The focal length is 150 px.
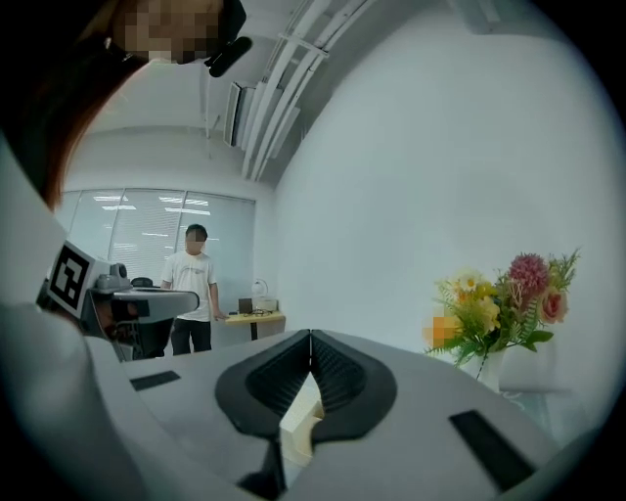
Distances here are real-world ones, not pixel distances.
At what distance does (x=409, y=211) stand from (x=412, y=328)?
412 millimetres

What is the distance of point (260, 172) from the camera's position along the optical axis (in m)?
2.041

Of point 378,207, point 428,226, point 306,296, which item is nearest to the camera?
point 428,226

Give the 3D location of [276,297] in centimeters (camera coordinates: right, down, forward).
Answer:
(-46.5, 54.5, 182.0)

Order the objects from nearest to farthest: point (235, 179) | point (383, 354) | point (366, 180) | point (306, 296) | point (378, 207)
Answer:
point (383, 354)
point (378, 207)
point (366, 180)
point (306, 296)
point (235, 179)

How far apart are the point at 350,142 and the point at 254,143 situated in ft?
4.623

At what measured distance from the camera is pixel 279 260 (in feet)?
5.912

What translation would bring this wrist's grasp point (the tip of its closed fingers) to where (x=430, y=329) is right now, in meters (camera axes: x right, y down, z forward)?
(0.188, 0.060, 0.070)

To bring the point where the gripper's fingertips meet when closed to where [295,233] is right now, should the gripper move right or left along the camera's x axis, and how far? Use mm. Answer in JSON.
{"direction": "left", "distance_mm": 154}

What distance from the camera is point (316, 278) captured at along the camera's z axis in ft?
3.308

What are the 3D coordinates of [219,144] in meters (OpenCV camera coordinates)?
(-1.610, -1.922, 1.943)

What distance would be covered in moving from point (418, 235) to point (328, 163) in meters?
0.826

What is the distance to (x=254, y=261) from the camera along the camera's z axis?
78.84 inches

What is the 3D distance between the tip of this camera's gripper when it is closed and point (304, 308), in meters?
1.090

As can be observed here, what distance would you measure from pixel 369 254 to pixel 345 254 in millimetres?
156

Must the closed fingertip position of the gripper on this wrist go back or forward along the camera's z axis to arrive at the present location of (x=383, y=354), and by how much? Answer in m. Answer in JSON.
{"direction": "back", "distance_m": 0.042}

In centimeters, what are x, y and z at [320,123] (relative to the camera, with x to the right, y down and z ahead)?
(7.1, -122.6, 110.5)

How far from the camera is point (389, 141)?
52.1 cm

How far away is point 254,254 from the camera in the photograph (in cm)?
201.8

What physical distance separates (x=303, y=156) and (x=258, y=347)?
1719mm

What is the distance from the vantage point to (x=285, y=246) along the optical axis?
64.40 inches

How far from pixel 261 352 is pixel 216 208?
240.0 centimetres

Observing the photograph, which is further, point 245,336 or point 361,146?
point 245,336

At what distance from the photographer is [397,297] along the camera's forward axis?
1.608 feet

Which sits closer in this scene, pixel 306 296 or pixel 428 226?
pixel 428 226

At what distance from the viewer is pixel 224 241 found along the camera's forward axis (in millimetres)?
1889

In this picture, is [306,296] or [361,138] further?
[306,296]
